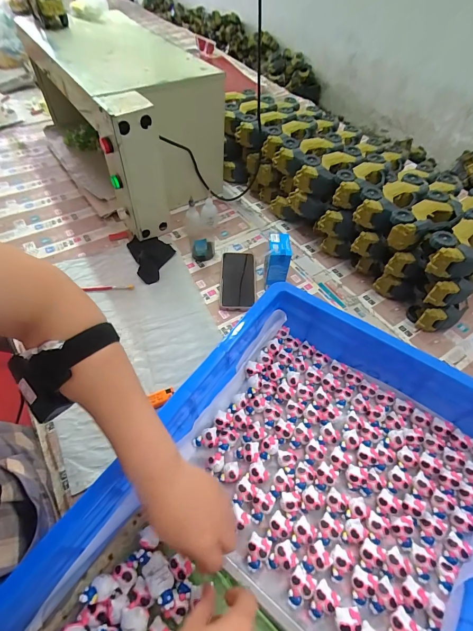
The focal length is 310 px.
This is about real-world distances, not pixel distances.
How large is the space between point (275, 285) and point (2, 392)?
0.704 metres

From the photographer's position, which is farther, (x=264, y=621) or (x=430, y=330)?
(x=430, y=330)

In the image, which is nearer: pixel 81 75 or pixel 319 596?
pixel 319 596

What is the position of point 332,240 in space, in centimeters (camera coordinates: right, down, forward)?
(21.7, -17.1, 71.3)

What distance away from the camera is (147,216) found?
0.719m

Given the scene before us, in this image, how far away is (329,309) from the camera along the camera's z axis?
1.546ft

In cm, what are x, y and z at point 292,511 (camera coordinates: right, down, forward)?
(6.8, 23.9, 38.5)

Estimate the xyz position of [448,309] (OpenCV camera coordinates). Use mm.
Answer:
(395, -11, 587)

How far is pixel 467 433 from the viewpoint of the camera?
451 mm

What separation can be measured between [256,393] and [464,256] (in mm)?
404

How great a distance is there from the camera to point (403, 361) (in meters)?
0.451

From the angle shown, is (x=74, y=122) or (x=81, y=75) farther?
(x=74, y=122)

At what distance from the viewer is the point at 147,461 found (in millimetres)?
292

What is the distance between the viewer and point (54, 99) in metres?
0.928

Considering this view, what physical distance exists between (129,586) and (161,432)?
186 mm

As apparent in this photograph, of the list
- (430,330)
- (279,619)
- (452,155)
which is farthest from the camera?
(452,155)

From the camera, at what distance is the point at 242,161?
0.856 meters

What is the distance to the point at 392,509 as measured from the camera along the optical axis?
0.389 meters

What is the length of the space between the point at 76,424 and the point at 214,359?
26.6 cm

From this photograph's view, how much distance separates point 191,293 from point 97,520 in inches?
17.17

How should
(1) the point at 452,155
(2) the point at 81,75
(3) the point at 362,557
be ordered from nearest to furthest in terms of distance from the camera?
(3) the point at 362,557, (2) the point at 81,75, (1) the point at 452,155

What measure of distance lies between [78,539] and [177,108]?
813 millimetres

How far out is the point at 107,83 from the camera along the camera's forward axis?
24.78 inches
